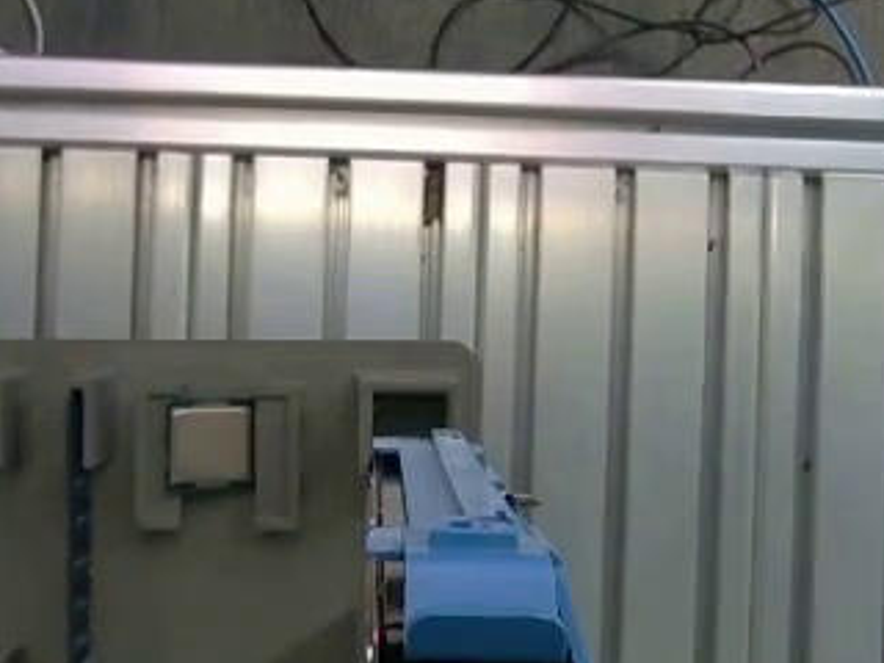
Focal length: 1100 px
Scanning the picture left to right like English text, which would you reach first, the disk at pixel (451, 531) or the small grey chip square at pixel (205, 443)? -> the small grey chip square
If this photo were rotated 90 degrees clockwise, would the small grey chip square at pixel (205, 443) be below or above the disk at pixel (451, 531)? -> above
